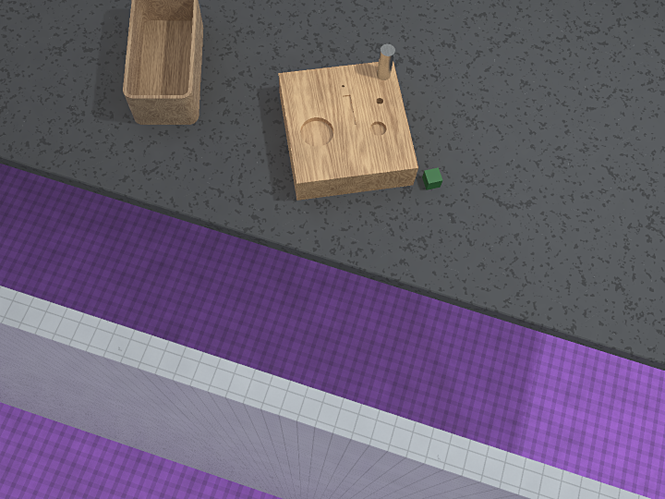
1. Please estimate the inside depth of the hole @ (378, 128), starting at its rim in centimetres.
~0.8 cm.
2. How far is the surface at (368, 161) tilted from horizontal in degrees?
~0 degrees.
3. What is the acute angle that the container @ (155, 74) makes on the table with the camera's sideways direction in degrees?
~89 degrees.
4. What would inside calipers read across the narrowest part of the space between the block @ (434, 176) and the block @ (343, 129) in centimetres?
~1.7 cm.
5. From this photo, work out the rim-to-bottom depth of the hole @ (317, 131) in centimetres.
~1.0 cm.
